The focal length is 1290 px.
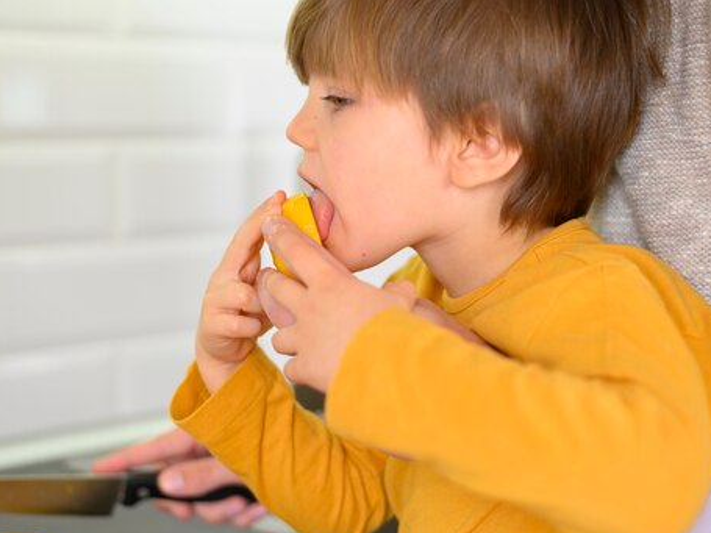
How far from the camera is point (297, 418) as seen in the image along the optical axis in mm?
1045

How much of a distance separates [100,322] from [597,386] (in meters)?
0.82

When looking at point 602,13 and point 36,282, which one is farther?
point 36,282

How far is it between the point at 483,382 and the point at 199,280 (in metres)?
0.82

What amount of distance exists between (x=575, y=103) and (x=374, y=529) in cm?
41

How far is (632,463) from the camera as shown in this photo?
66 cm

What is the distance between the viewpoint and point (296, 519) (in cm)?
104

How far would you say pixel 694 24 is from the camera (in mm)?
868

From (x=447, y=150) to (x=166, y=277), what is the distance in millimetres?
630

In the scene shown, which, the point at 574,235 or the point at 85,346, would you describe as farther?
the point at 85,346

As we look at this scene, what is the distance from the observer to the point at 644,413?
671mm

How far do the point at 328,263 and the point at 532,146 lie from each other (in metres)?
0.17

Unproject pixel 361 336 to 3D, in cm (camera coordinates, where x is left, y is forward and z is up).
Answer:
(0, 72, -4)

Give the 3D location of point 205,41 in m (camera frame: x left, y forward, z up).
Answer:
(0.17, 1.43, 0.25)

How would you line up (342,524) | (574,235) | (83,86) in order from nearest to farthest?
(574,235)
(342,524)
(83,86)

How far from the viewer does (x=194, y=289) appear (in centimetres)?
147

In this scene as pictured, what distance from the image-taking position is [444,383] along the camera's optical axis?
0.69 m

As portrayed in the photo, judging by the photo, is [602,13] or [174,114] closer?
[602,13]

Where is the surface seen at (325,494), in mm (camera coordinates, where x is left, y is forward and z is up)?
(24, 1037, -182)

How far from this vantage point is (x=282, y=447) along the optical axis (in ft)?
3.35

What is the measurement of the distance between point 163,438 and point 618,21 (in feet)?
2.02

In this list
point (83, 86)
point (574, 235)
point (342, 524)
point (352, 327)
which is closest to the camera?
point (352, 327)

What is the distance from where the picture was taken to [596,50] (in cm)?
88
